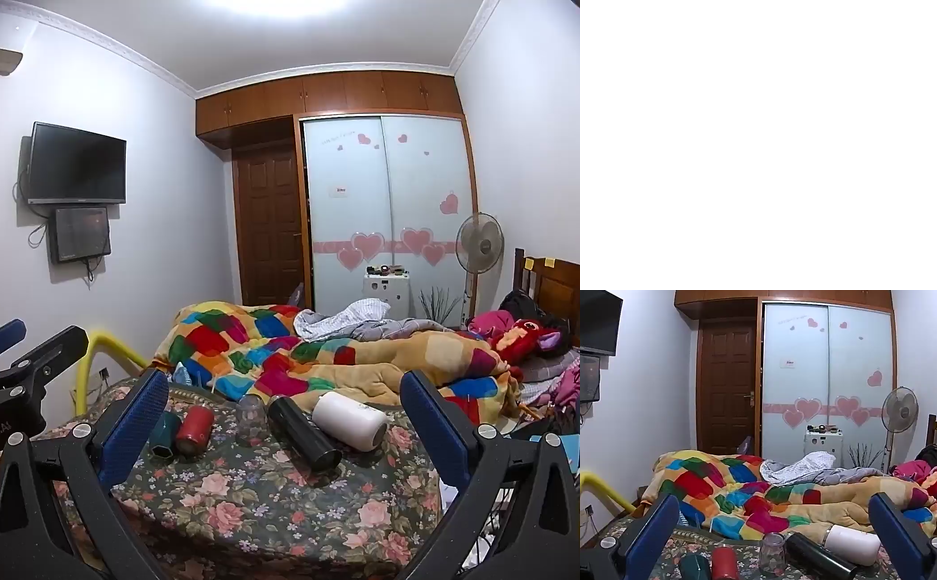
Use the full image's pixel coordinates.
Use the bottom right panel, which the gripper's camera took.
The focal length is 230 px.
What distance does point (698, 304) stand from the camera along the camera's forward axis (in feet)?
7.684

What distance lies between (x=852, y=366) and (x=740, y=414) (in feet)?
5.168

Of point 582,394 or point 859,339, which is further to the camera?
point 859,339

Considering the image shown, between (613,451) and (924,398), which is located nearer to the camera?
(613,451)

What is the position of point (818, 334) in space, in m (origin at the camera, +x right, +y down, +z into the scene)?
(0.633, -1.082, 2.221)

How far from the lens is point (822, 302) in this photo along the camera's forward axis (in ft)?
6.924

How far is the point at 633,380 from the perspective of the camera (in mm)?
1740

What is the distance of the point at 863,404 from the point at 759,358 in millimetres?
1230

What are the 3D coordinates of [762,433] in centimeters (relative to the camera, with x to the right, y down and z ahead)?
(4.8, -1.8, 246.7)

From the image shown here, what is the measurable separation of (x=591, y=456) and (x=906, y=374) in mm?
2894

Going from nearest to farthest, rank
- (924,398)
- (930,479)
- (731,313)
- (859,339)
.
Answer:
(930,479)
(924,398)
(859,339)
(731,313)

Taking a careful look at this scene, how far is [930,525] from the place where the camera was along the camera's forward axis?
26.32 inches

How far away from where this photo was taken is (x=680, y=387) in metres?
2.794

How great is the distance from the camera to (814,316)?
7.181ft

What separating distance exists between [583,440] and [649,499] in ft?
2.313

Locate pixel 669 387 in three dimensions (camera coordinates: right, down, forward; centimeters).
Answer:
(-104.6, -54.0, 246.6)

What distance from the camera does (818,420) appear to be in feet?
7.779

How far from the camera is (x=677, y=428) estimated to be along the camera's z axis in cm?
277.9

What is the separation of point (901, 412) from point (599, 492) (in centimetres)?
252.2

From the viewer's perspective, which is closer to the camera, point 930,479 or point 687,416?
point 930,479

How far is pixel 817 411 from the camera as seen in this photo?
7.739 feet

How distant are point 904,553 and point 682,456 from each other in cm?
123.8

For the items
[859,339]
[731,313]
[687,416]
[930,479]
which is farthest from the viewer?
[687,416]
